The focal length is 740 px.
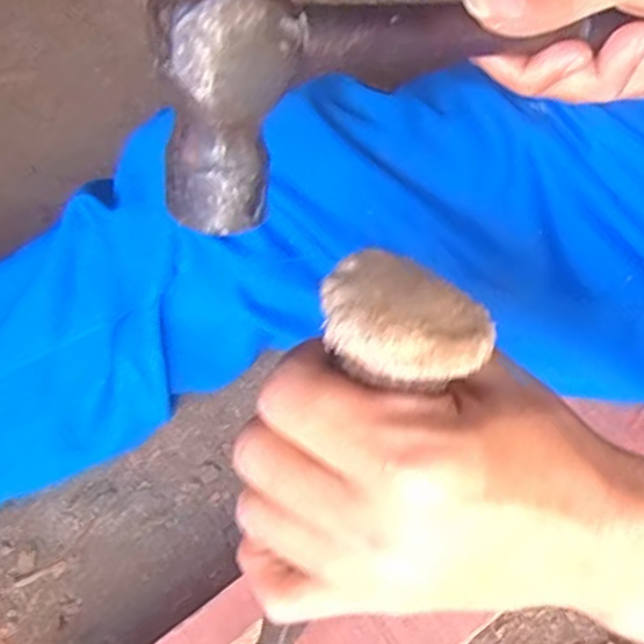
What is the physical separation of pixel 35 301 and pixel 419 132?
207 millimetres

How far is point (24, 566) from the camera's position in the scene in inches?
18.66

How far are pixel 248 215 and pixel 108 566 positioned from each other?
1.048ft

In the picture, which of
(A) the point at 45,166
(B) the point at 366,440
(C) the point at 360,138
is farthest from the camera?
(A) the point at 45,166

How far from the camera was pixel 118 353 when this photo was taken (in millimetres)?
389

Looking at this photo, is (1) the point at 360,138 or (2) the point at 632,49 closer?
(2) the point at 632,49

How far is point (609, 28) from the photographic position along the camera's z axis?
0.845ft

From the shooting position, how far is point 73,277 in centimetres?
38.1

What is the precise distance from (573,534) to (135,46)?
23.42 inches

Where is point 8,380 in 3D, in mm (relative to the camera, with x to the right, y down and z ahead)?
(-154, 28, 386)

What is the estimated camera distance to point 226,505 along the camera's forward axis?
1.545 ft

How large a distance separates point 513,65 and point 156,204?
0.188 m

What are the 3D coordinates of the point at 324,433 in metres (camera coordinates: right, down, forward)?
(0.001, 0.029, 0.197)

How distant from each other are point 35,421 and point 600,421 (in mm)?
298

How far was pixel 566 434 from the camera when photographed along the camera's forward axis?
0.708ft

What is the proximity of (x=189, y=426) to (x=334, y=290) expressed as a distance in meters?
0.324

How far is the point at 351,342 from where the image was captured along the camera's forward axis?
0.187 m

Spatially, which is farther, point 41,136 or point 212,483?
point 41,136

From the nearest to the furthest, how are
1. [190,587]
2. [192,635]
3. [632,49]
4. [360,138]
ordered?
[632,49], [360,138], [192,635], [190,587]

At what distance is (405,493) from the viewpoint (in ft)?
0.608

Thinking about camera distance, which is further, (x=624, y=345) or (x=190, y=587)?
(x=190, y=587)

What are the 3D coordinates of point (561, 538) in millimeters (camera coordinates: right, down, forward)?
(67, 61, 206)

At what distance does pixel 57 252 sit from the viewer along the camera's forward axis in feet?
1.272
